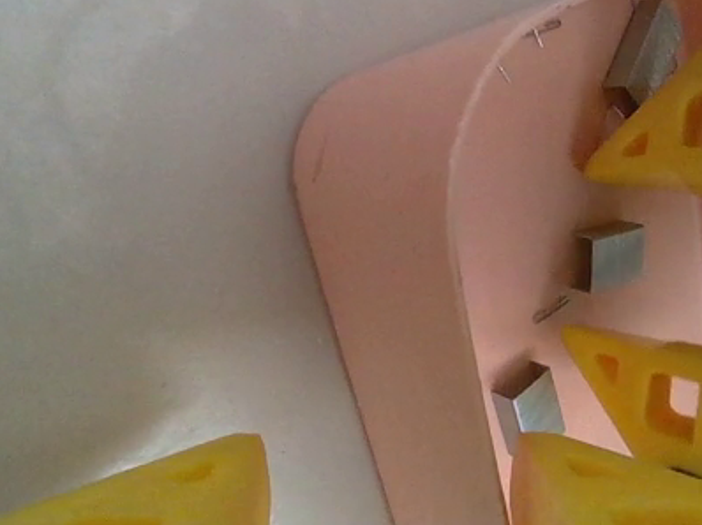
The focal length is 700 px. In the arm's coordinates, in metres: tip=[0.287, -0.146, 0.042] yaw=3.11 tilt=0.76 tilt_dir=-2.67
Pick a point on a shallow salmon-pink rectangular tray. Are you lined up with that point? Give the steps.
Shallow salmon-pink rectangular tray: pixel (445, 198)
Where the gripper would land if lowered straight down: (287, 410)
Offset right in the image ≈ -0.007 m (measured parallel to the ground, though from here the point appears right of the landing spot)
Offset up in the image ≈ 0.038 m
Image right, in the arm's axes = (cos(yaw), sin(yaw)) = (cos(3.11), sin(3.11)) = (-1.000, 0.032)
Image up, in the arm's axes = (-sin(yaw), cos(yaw)) = (-0.032, -1.000)
Move = offset right × image right + offset up × image up = -0.007 × (-1.000, 0.032) + 0.038 × (-0.032, -1.000) = (0.006, -0.038) m
New position = tip + move = (0.287, -0.146) + (0.006, -0.038) = (0.293, -0.184) m
Length of the move = √(0.006² + (-0.038)²) = 0.038 m
Lined up (within 0.02 m)? 0.038 ≥ 0.02, so no
